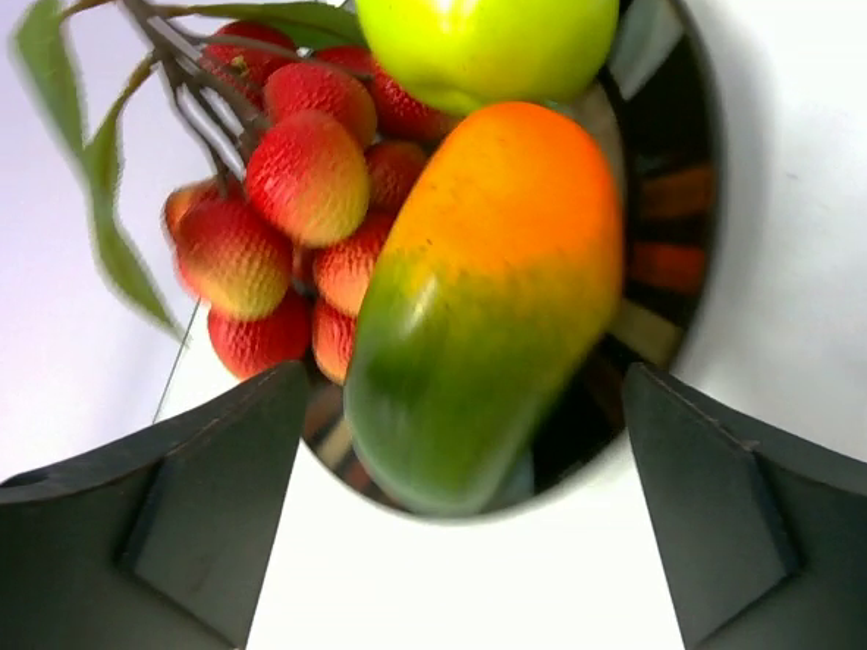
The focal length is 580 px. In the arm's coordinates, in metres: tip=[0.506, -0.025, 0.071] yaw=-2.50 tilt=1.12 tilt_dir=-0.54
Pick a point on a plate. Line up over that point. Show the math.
Plate: at (675, 195)
Going straight down, the gripper lands at: (464, 376)
Error right in the image ≈ 0.043 m
Error up in the image ≈ 0.049 m
Image right, in the arm's axes = (cos(yaw), sin(yaw)) = (cos(-2.50), sin(-2.50)) = (-0.801, -0.598)
Image up, in the arm's axes = (-sin(yaw), cos(yaw)) = (0.598, -0.801)
Move = error right · image right + error up · image up = 0.043 · (-0.801, -0.598) + 0.049 · (0.598, -0.801) = (-0.005, -0.065) m
New position = tip + move = (0.506, -0.025) + (-0.005, -0.065) = (0.501, -0.090) m
Length of the move = √((-0.005)² + (-0.065)²) = 0.065 m
Lined up before moving (within 0.02 m)? 0.065 ≥ 0.02, so no
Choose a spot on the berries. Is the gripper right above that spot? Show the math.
Berries: at (301, 181)
Going straight down, the gripper lands at: (464, 376)
Error right in the image ≈ -0.045 m
Error up in the image ≈ 0.057 m
Image right, in the arm's axes = (cos(yaw), sin(yaw)) = (cos(-2.50), sin(-2.50)) = (-0.801, -0.598)
Image up, in the arm's axes = (-sin(yaw), cos(yaw)) = (0.598, -0.801)
Move = error right · image right + error up · image up = -0.045 · (-0.801, -0.598) + 0.057 · (0.598, -0.801) = (0.070, -0.019) m
New position = tip + move = (0.506, -0.025) + (0.070, -0.019) = (0.576, -0.044) m
Length of the move = √(0.070² + (-0.019)²) = 0.073 m
Lined up (within 0.02 m)? 0.073 ≥ 0.02, so no
